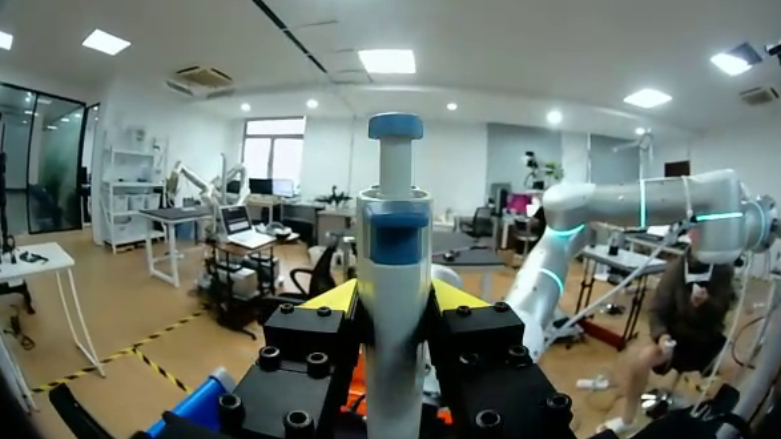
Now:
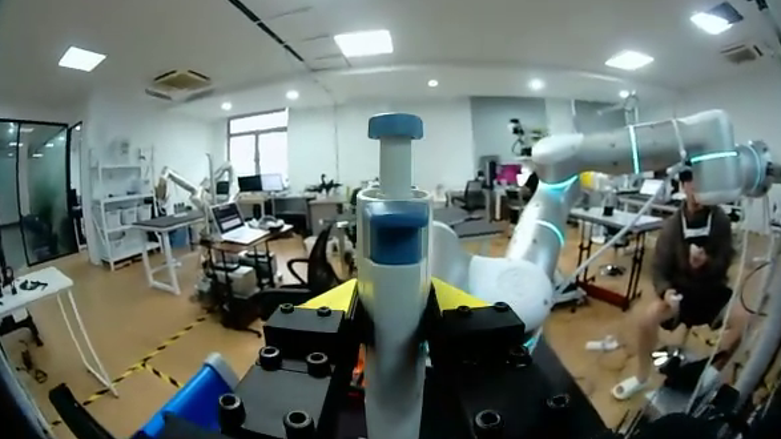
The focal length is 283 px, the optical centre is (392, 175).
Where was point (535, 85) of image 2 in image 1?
[553, 118]
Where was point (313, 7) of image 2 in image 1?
[340, 21]
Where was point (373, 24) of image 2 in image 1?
[397, 43]
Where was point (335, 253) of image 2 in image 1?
[339, 266]
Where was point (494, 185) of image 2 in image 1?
[503, 214]
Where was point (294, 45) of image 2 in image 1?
[318, 56]
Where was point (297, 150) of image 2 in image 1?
[311, 159]
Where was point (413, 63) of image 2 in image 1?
[433, 85]
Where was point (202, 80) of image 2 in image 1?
[224, 79]
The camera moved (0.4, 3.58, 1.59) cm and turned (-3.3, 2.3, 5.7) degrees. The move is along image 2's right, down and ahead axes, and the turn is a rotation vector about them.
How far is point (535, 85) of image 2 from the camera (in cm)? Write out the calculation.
Same point in image 1: (553, 118)
Lens distortion: too large to triangulate
Estimated depth: about 442.6 cm
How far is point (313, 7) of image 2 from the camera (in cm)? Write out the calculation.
Same point in image 1: (340, 21)
Lens distortion: too large to triangulate
Estimated depth: about 209.3 cm
